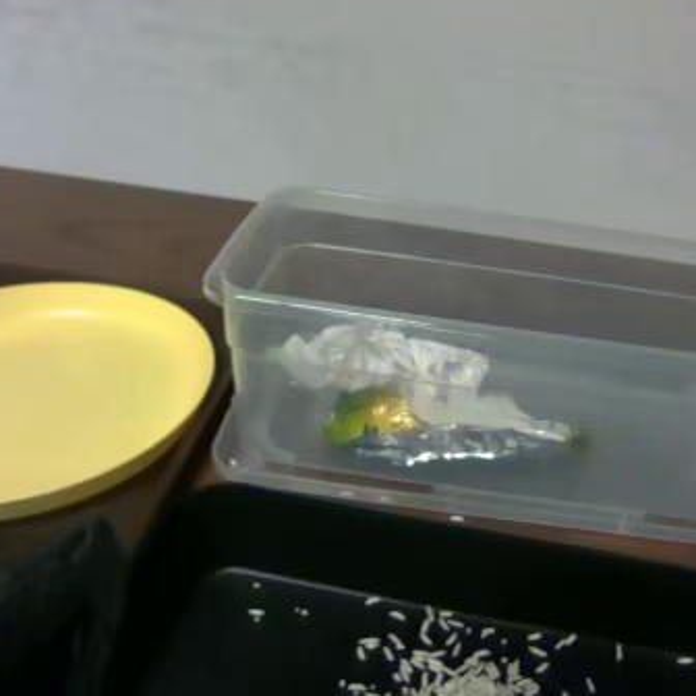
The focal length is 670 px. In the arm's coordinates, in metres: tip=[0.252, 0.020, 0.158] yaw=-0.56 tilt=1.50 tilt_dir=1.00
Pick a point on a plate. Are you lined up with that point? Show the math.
Plate: pixel (3, 402)
Spot straight below the gripper: below the picture
Gap right in the picture ≈ -0.214 m
Gap up in the picture ≈ 0.213 m
Picture right, in the arm's axes = (cos(yaw), sin(yaw)) = (cos(-0.56), sin(-0.56)) = (0.847, -0.531)
Picture up, in the arm's axes = (-sin(yaw), cos(yaw)) = (0.531, 0.847)
Move = gap right × picture right + gap up × picture up = -0.214 × (0.847, -0.531) + 0.213 × (0.531, 0.847) = (-0.068, 0.294) m
New position = tip + move = (0.252, 0.020) + (-0.068, 0.294) = (0.184, 0.314) m
Distance to move = √((-0.068)² + 0.294²) = 0.302 m
Lined up (within 0.02 m)? 0.302 ≥ 0.02, so no
